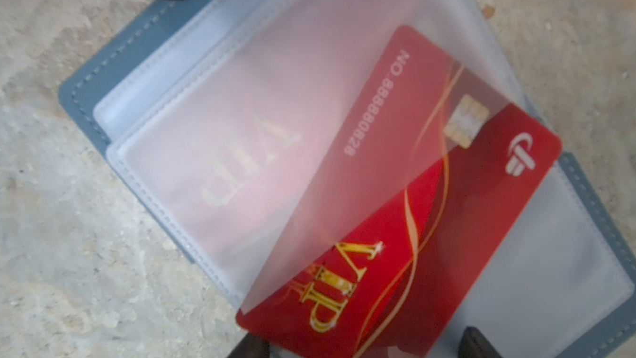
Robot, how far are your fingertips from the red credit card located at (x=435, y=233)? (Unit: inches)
about 1.6 inches

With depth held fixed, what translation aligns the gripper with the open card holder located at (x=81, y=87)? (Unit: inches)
left 3.0 inches, then up 2.6 inches

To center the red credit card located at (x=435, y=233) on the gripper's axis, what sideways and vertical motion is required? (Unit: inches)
right 0.9 inches, then up 1.3 inches

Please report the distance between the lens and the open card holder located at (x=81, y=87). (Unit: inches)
about 3.5 inches

